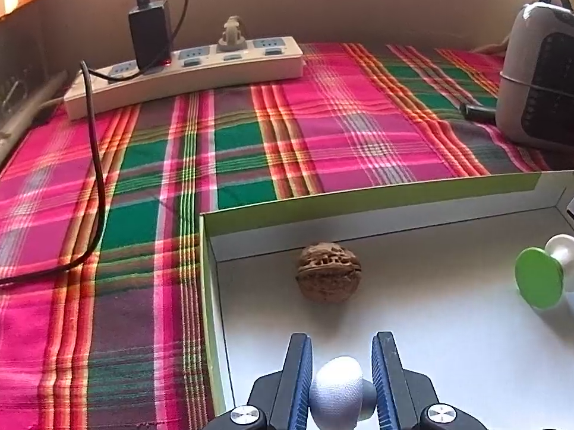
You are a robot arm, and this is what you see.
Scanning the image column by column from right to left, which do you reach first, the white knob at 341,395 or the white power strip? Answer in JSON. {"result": "the white knob"}
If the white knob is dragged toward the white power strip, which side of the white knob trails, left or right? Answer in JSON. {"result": "right"}
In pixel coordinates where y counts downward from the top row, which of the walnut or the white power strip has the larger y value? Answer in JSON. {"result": "the walnut"}
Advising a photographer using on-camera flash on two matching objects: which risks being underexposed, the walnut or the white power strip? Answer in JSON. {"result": "the white power strip"}
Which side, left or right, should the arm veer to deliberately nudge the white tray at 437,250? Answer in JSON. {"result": "right"}
